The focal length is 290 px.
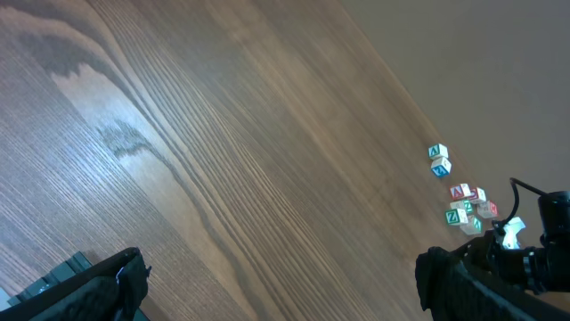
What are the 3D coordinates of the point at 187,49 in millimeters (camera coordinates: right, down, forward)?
(-156, -174, 450)

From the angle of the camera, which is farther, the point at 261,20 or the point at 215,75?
the point at 261,20

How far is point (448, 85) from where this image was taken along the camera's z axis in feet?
2.231

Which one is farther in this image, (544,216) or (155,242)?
(544,216)

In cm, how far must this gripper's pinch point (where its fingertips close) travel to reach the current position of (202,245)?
28.9

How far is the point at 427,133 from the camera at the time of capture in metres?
0.722

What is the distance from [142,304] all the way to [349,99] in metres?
0.504

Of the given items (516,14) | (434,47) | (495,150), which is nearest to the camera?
(516,14)

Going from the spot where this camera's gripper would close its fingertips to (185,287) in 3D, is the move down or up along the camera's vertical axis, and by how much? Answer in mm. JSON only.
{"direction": "down", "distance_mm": 111}

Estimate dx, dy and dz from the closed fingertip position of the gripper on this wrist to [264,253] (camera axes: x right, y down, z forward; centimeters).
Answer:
(-2.9, 9.2, 29.7)

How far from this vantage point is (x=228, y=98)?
0.454 metres

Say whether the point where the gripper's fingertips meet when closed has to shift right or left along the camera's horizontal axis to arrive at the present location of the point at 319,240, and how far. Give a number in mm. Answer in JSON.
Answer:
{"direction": "right", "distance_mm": 50}

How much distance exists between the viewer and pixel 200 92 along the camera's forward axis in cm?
43.4

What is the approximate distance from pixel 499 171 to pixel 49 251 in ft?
2.912

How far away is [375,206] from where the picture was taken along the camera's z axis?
0.534 m

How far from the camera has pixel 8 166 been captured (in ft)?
0.948

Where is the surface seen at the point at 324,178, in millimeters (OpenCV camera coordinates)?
(63, 30, 495)

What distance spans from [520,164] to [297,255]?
61.8 centimetres

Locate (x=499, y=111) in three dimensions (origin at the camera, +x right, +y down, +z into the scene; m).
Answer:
(0.479, -0.113, 0.648)

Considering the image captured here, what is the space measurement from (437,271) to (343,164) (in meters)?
0.448

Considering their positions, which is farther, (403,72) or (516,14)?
(403,72)

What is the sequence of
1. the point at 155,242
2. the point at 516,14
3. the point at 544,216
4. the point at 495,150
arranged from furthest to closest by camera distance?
1. the point at 495,150
2. the point at 516,14
3. the point at 544,216
4. the point at 155,242

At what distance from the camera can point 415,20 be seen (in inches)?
25.52

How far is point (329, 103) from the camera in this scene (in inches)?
22.57

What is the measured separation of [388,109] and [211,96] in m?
0.422

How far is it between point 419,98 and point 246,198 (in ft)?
1.833

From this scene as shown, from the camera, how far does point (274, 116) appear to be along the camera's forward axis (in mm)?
489
